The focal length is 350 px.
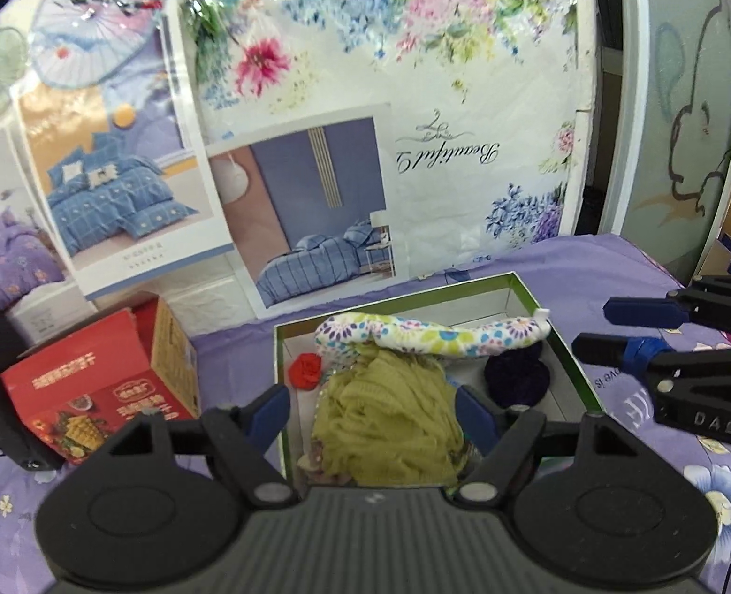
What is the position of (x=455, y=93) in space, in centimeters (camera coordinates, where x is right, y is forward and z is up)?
(9.4, 32.0, 21.8)

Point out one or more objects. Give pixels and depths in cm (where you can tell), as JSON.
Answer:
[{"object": "purple flowered bedspread", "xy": [624, 275], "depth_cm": 43.2}, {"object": "green-rimmed box", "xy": [531, 293]}]

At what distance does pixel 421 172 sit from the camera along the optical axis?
1.229 feet

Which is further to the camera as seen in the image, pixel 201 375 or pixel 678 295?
pixel 201 375

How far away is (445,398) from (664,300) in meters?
0.169

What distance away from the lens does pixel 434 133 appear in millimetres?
345

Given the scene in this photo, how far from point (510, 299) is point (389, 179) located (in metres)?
0.197

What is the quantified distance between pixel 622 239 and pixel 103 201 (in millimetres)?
762

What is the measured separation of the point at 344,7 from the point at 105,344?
0.387 metres

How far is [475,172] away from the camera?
1.279ft

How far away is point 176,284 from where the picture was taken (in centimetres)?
37.5

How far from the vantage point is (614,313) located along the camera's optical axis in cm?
19.0

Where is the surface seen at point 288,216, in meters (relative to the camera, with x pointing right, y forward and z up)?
(-0.081, 0.357, 0.085)

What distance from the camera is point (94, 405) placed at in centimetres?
27.1

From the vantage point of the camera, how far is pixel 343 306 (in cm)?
44.7

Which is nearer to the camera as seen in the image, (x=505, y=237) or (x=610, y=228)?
(x=505, y=237)

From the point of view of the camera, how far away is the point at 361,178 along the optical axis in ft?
1.102

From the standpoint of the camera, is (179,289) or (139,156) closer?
(139,156)
